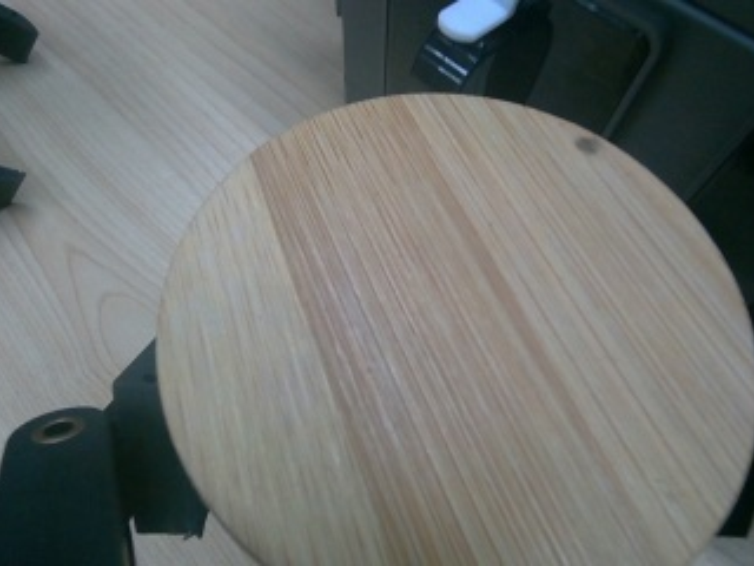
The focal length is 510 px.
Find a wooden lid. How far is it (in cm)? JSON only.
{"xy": [455, 350], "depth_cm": 6.4}
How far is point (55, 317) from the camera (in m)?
0.19
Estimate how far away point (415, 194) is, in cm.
7.5
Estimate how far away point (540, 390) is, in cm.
6.2
